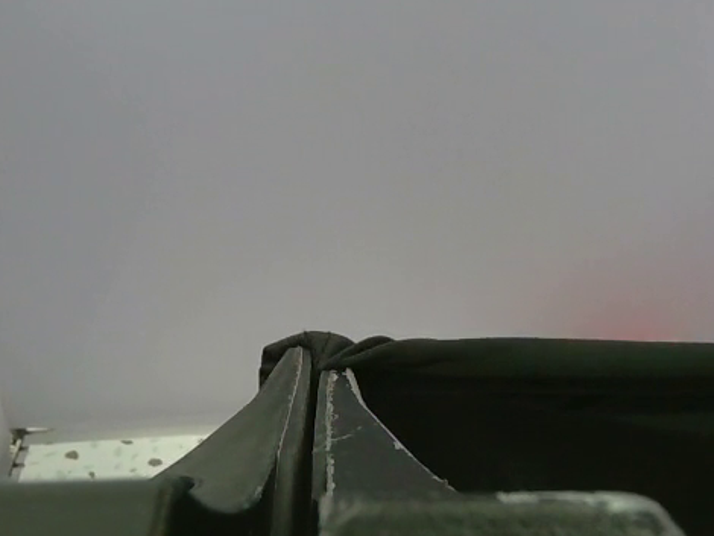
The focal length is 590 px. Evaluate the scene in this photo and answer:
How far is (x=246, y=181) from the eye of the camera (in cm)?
72.7

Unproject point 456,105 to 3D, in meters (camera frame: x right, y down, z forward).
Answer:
(0.122, -0.200, 0.726)

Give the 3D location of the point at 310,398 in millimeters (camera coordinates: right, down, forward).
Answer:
(-9, 24, 109)

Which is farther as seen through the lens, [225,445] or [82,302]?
[82,302]

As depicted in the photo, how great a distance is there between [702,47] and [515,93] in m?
0.251

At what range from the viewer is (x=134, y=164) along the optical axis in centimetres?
69.0

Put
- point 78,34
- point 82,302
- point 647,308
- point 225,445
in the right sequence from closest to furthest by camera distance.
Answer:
point 225,445, point 78,34, point 82,302, point 647,308

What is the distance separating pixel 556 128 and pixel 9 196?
0.678 m

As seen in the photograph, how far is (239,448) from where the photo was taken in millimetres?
85

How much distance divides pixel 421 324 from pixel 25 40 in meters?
0.620

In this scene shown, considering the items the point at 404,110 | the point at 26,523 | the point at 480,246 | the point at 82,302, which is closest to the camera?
the point at 26,523

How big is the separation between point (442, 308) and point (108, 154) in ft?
1.652

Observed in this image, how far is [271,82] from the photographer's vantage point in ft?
2.202

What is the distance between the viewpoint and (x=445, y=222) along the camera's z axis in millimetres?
811

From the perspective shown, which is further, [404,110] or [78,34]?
[404,110]

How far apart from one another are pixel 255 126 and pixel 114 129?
159 mm

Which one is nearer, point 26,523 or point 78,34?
point 26,523

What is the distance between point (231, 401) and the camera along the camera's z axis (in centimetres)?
90.5

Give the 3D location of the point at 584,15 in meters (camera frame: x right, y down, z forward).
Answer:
(0.269, -0.299, 0.697)

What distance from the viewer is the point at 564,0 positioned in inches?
26.92

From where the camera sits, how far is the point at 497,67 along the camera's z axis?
0.711 metres

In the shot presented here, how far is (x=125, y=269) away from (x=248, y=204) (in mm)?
182

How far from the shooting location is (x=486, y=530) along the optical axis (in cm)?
3.2
